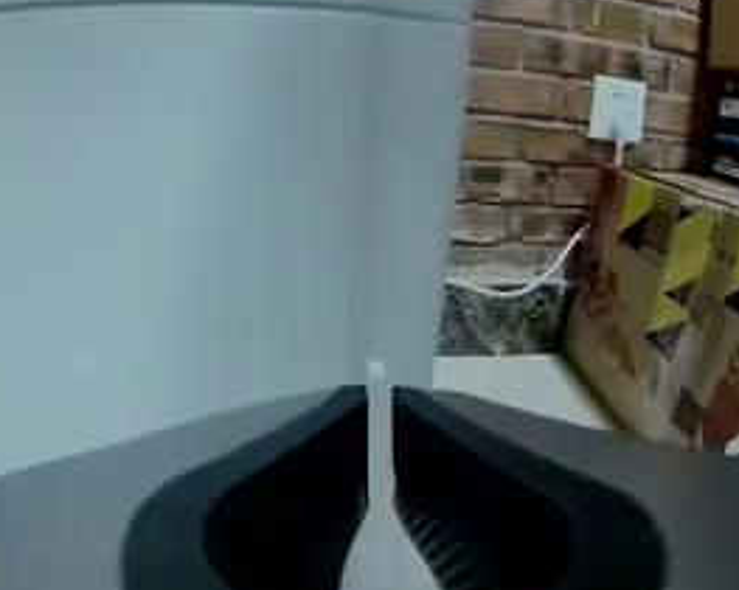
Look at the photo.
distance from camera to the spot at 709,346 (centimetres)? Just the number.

34.6

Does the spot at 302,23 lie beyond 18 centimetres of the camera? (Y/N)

N.

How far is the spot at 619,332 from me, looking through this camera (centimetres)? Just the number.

49.5

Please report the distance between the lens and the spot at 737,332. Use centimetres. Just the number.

31.1

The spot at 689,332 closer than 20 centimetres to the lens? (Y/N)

N.

